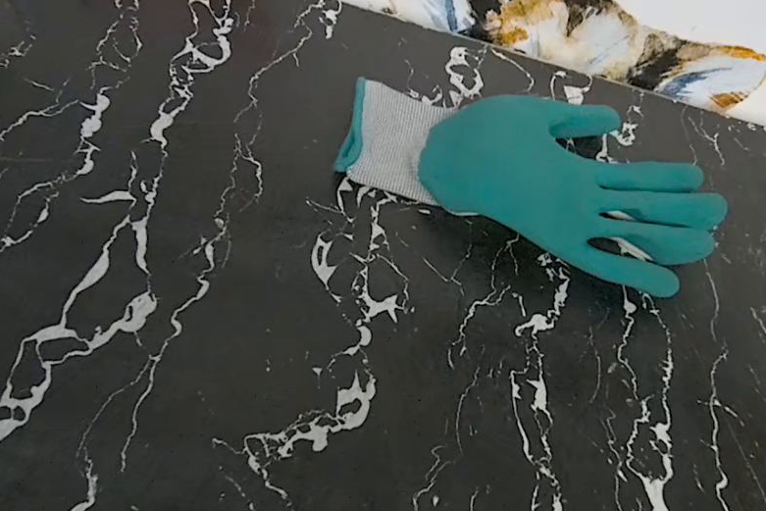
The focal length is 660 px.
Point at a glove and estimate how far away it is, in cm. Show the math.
Position in the image: (481, 161)
Opposite edges: (357, 96), (711, 234)
Size in the image = √((711 − 357)² + (234 − 96)²) = 380 px
Actual size ≈ 21.4 cm
Distance from the camera = focal length × actual size / size in the image = 660 × 21.4 / 380 = 37.2 cm
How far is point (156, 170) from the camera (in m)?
0.34
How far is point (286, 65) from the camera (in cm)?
40.0
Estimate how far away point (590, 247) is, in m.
0.36
